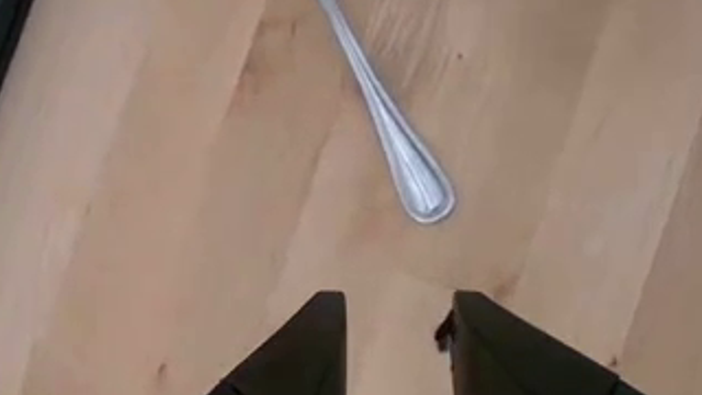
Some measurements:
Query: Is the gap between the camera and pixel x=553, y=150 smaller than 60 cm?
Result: Yep.
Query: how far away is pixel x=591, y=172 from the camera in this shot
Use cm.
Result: 28.7 cm from the camera.
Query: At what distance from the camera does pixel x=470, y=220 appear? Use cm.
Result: Maybe 29.4 cm.
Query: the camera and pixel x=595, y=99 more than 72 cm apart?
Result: Nope.
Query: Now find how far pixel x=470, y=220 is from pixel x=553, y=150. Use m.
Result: Straight line: 0.044 m.
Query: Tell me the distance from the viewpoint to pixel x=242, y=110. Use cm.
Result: 31.4 cm from the camera.
